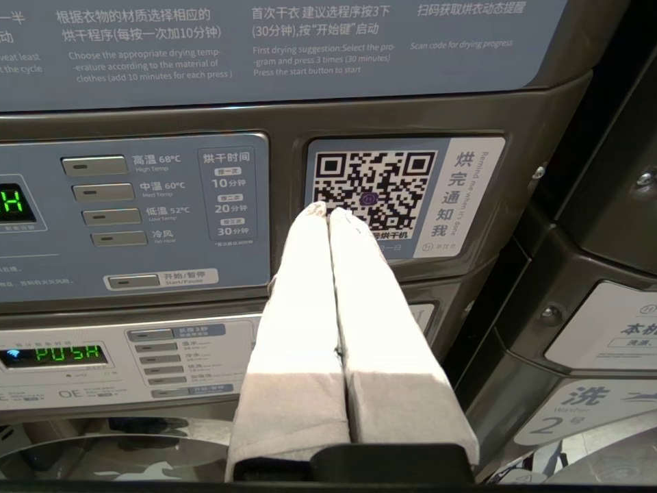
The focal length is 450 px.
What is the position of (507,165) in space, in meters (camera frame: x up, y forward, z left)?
(0.042, 0.244, -0.093)

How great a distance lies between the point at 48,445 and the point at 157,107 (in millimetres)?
426

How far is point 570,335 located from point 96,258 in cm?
36.0

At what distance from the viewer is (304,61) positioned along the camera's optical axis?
6.99 inches

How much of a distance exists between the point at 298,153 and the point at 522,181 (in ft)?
0.44

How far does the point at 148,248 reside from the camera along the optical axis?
22.9cm

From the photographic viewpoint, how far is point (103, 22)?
153 mm

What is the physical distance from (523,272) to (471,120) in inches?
8.54

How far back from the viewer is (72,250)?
0.22 m

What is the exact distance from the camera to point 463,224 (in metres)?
0.27

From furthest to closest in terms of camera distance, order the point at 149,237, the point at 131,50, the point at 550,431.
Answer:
the point at 550,431
the point at 149,237
the point at 131,50

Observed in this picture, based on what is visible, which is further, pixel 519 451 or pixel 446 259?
pixel 519 451

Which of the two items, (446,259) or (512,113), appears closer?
(512,113)

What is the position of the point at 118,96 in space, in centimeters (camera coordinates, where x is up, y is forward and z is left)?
(6.0, 17.2, 8.4)

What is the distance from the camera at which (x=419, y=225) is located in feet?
0.85

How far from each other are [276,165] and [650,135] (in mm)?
217

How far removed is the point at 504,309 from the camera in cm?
42.6

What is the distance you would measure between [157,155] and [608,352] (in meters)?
0.39

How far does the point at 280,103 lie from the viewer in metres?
0.19

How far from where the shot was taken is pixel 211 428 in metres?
0.43

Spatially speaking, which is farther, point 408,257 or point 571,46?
point 408,257

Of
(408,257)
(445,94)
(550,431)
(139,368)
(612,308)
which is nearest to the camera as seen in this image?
(445,94)

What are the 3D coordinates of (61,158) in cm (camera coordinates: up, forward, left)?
(3.8, 18.5, 11.6)
